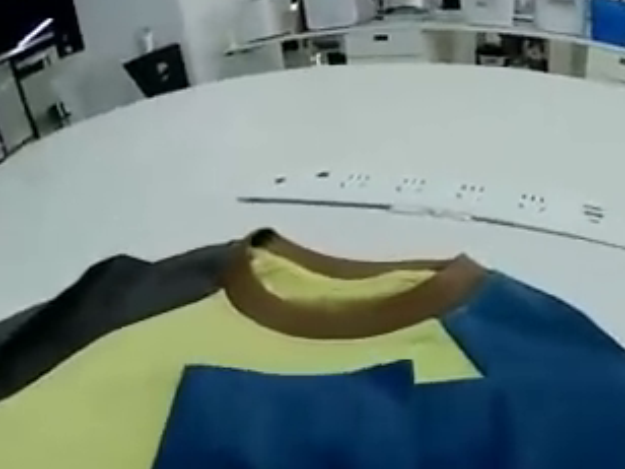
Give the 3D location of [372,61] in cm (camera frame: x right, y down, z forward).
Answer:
(26.9, -90.7, 207.3)

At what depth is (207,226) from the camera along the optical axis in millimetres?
316

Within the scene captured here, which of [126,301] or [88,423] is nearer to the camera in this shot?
[88,423]

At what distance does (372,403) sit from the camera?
5.76 inches

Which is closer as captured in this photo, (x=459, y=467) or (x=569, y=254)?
(x=459, y=467)

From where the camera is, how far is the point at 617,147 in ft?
1.150

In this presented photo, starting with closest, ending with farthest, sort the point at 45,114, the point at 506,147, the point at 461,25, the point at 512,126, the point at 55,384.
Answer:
the point at 55,384, the point at 506,147, the point at 512,126, the point at 461,25, the point at 45,114

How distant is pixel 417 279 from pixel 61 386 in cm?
19.6

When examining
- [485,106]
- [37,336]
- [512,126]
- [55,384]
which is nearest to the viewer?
[55,384]

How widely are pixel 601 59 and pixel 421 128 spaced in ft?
5.792

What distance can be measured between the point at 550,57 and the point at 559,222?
14.551 ft

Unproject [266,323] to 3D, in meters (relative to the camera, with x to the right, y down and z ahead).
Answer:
(-0.022, 0.042, 0.200)

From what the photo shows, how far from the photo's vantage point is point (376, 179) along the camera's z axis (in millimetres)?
326

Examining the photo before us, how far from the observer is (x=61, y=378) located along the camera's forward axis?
0.199 metres

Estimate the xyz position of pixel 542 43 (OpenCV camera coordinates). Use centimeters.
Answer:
(223.4, -220.1, 375.3)

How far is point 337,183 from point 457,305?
0.554 feet

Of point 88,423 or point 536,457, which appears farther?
point 88,423

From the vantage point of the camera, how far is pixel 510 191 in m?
0.282

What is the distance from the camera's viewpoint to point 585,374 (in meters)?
0.138

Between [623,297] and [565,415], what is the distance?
0.302 feet

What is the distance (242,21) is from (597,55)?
1.879 metres

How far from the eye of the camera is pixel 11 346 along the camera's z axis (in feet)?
0.745

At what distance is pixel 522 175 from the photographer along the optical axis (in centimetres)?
30.3
